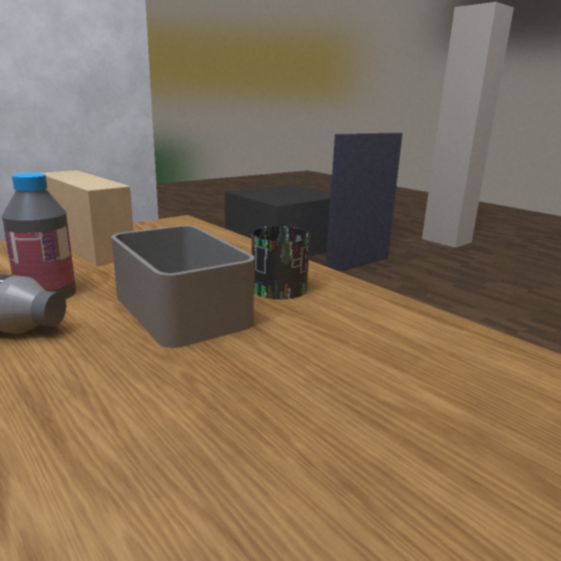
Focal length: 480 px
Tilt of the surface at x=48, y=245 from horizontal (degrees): 90
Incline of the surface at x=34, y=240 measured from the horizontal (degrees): 90
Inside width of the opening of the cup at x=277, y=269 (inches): 2.5
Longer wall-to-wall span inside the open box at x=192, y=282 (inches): 5.5
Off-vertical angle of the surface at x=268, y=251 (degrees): 0
